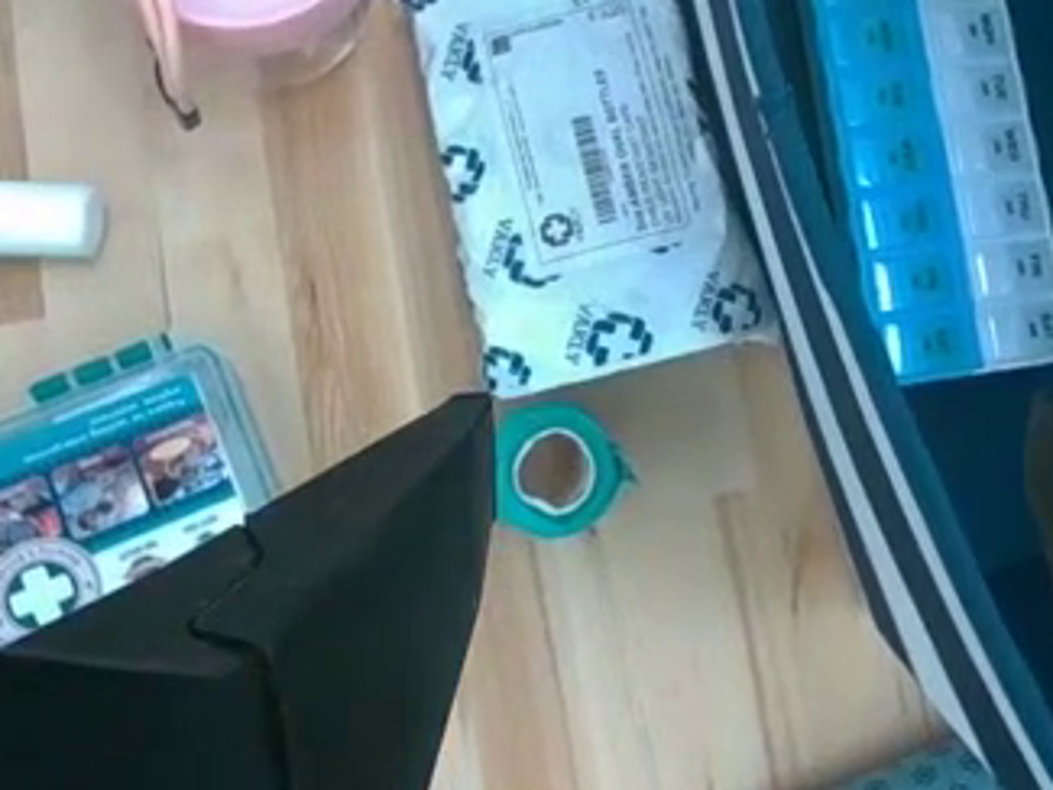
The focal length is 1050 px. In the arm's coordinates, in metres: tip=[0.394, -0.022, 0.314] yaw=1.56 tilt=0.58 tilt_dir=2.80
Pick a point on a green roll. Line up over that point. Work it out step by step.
Green roll: at (555, 471)
Going straight down, the gripper lands at: (535, 443)
Error right in the image ≈ 0.008 m
Error up in the image ≈ -0.010 m
Image right, in the arm's axes = (cos(yaw), sin(yaw)) = (cos(1.56), sin(1.56)) = (0.011, 1.000)
Image up, in the arm's axes = (-sin(yaw), cos(yaw)) = (-1.000, 0.011)
Move = error right × image right + error up × image up = 0.008 × (0.011, 1.000) + (-0.010) × (-1.000, 0.011) = (0.010, 0.008) m
New position = tip + move = (0.394, -0.022) + (0.010, 0.008) = (0.404, -0.014) m
Distance to move = √(0.010² + 0.008²) = 0.013 m
Lined up before the move (within 0.02 m)? 0.013 < 0.02, so yes
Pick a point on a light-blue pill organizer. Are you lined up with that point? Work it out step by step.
Light-blue pill organizer: at (941, 153)
Going straight down, the gripper lands at: (535, 443)
Error right in the image ≈ 0.169 m
Error up in the image ≈ 0.121 m
Image right, in the arm's axes = (cos(yaw), sin(yaw)) = (cos(1.56), sin(1.56)) = (0.011, 1.000)
Image up, in the arm's axes = (-sin(yaw), cos(yaw)) = (-1.000, 0.011)
Move = error right × image right + error up × image up = 0.169 × (0.011, 1.000) + 0.121 × (-1.000, 0.011) = (-0.119, 0.170) m
New position = tip + move = (0.394, -0.022) + (-0.119, 0.170) = (0.275, 0.148) m
Distance to move = √((-0.119)² + 0.170²) = 0.208 m
Lined up (within 0.02 m)? 0.208 ≥ 0.02, so no
